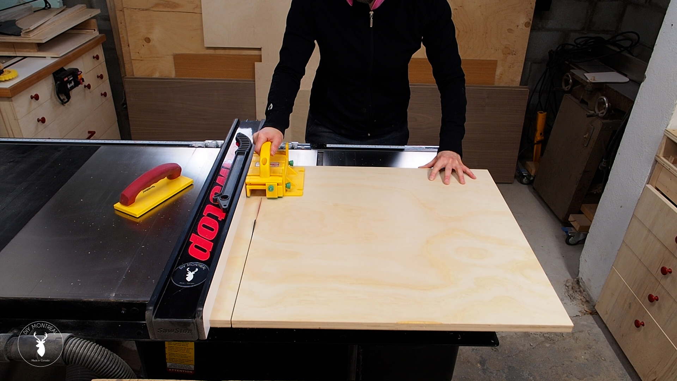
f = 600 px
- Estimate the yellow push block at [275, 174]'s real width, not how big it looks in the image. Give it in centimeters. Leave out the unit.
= 16
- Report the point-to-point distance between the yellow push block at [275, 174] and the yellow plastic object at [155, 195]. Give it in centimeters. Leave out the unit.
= 34
